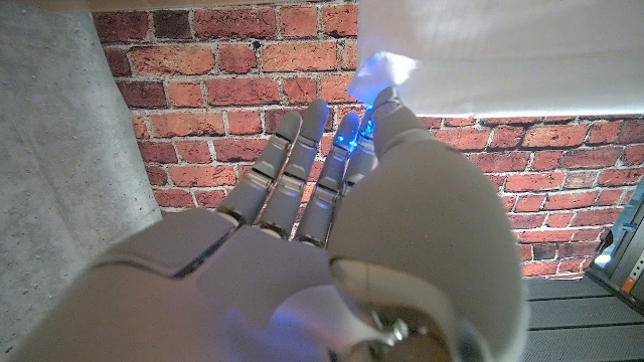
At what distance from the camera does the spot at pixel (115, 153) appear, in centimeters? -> 64.7 cm
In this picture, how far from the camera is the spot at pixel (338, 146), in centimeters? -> 14.1 cm
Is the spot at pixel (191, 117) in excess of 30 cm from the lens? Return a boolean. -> True
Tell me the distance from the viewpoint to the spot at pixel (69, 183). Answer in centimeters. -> 53.0 cm
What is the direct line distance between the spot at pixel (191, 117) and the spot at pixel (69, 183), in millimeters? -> 305 mm
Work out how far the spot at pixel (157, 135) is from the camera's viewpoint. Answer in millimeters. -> 609 mm
